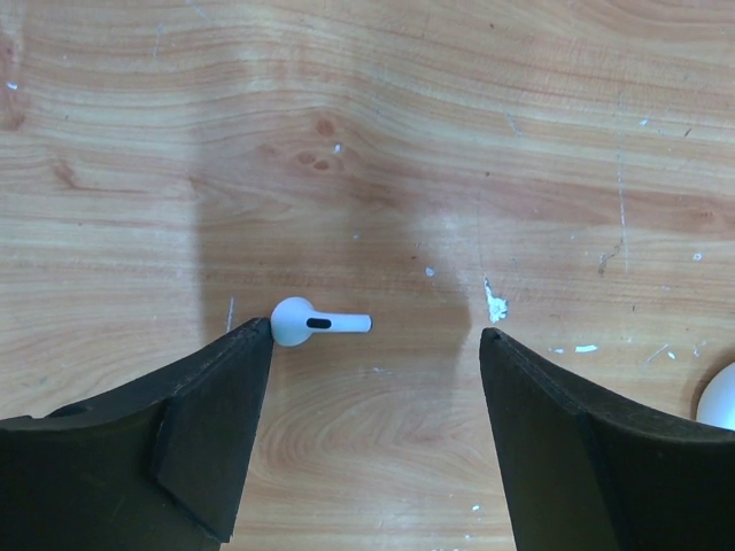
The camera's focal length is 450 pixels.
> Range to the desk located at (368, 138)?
Its depth is about 14.1 cm.
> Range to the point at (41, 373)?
Its depth is about 14.6 cm.
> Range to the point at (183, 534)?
Its depth is about 8.7 cm.
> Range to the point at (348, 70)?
Its depth is about 13.6 cm.
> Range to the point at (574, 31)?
Its depth is about 14.2 cm.
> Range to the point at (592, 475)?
Its depth is about 7.0 cm.
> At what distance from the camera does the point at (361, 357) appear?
Roughly 15.9 cm.
